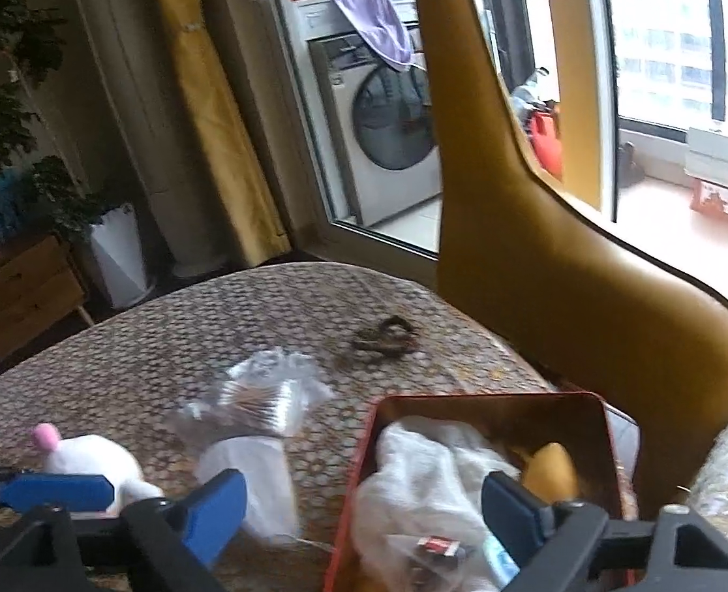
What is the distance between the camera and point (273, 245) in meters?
1.806

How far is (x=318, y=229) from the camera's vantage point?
179.1 cm

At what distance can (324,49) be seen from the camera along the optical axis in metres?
1.591

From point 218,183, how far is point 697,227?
184.4 cm

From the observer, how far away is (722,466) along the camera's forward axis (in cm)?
36.0

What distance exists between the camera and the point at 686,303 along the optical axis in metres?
0.545

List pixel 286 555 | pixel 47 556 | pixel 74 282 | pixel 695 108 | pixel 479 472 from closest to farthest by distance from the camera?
pixel 47 556 < pixel 479 472 < pixel 286 555 < pixel 74 282 < pixel 695 108

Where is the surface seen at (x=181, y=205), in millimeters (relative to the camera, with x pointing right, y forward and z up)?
(-693, 1749, 361)

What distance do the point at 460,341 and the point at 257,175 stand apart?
4.503 ft

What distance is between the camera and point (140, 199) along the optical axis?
1.776 m

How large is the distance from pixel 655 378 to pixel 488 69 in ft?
1.713

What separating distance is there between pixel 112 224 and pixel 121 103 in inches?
18.27

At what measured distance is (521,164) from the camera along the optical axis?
29.24 inches

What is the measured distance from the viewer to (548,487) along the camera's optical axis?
28.7cm

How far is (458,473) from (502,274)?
52.6 centimetres

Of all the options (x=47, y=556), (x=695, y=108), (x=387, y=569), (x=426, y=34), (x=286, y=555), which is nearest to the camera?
(x=47, y=556)

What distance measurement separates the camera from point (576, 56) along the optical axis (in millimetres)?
734

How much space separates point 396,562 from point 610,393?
53.8 cm

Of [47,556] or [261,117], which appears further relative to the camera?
[261,117]

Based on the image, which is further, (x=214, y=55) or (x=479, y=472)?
(x=214, y=55)

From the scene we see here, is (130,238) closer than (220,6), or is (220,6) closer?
(220,6)

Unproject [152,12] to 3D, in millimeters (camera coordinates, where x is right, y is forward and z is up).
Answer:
(-727, 1380, 1025)

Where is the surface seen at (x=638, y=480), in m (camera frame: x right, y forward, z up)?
(0.429, 0.628, -0.273)
